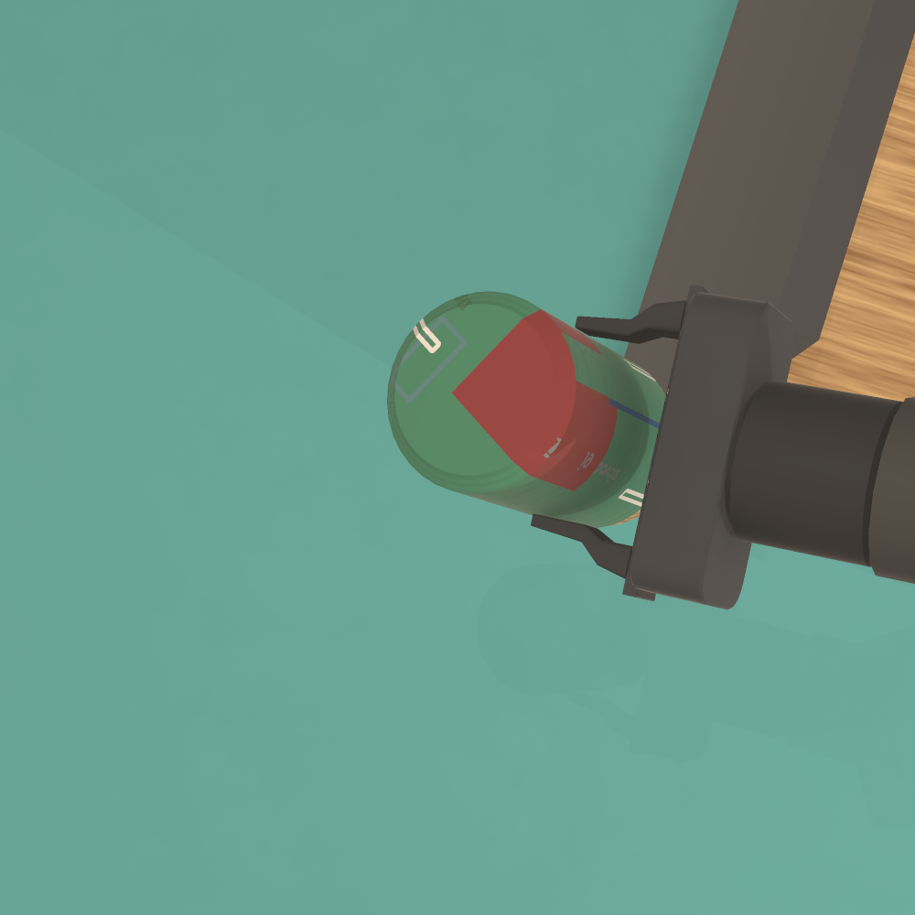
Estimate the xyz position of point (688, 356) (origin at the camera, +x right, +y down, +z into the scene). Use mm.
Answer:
(85, -37, 693)

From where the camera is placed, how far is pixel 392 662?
5.468ft

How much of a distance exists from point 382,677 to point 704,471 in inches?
39.80

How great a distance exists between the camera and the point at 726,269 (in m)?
1.043

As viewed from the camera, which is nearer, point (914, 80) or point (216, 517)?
point (914, 80)

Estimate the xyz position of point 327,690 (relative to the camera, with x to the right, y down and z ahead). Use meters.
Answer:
(-0.115, 0.205, 1.663)

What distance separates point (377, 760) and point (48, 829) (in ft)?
0.959

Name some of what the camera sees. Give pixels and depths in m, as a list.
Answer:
- jar (524, 411): 0.667 m

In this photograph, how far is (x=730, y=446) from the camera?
0.682 meters

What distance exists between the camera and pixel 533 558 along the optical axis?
1677mm

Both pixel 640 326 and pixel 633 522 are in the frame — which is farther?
pixel 633 522

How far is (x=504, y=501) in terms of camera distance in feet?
2.294

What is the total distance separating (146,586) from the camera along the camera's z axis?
5.473 ft

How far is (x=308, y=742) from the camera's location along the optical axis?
1659mm

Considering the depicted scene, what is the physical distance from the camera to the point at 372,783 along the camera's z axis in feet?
5.436

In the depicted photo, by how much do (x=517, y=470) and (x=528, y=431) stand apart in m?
0.015

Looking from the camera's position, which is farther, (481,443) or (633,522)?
(633,522)

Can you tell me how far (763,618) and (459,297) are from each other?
104.4 centimetres
